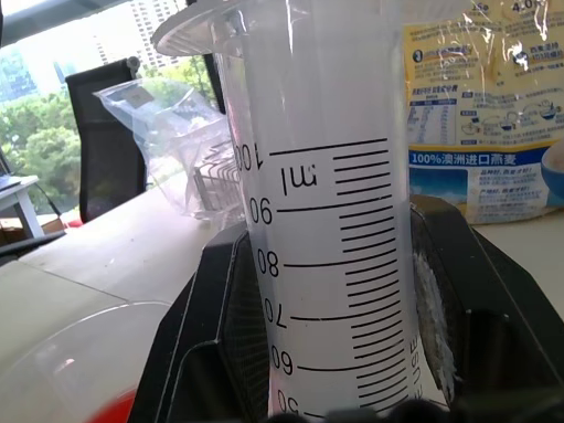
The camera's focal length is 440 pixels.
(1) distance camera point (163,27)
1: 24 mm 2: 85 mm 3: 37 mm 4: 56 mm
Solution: 2: 85 mm
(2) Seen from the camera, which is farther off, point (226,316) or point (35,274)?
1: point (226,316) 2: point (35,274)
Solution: 2: point (35,274)
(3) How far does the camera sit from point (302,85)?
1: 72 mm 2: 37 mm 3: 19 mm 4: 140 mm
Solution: 1: 72 mm
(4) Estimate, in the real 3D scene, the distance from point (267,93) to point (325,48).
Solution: 12 mm
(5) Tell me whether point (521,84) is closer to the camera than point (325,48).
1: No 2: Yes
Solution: 1: No
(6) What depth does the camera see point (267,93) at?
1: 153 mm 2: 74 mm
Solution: 2: 74 mm
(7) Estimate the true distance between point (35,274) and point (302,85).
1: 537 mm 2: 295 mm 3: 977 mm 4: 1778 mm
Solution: 1: 537 mm
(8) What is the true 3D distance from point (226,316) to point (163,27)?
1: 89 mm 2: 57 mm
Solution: 2: 57 mm
